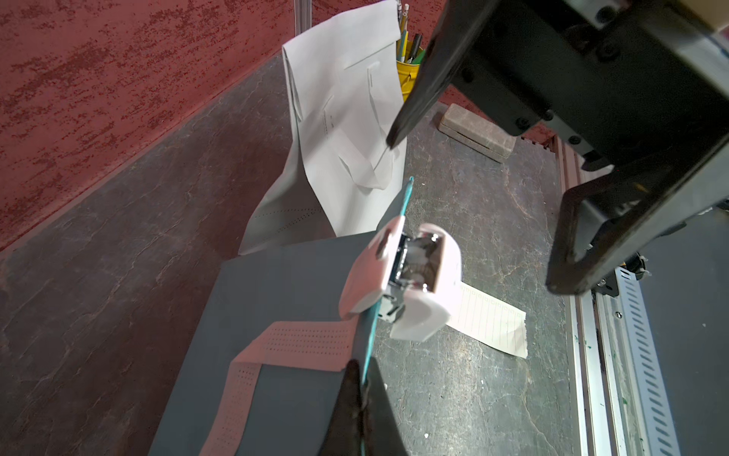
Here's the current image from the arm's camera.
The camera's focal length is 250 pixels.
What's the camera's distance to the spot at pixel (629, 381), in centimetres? 35.5
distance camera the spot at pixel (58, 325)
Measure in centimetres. 28.0
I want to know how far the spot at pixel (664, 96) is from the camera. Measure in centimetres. 9.9
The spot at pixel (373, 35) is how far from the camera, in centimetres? 26.3
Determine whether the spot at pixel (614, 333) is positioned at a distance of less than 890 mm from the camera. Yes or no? Yes
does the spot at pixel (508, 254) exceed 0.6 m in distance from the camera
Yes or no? No
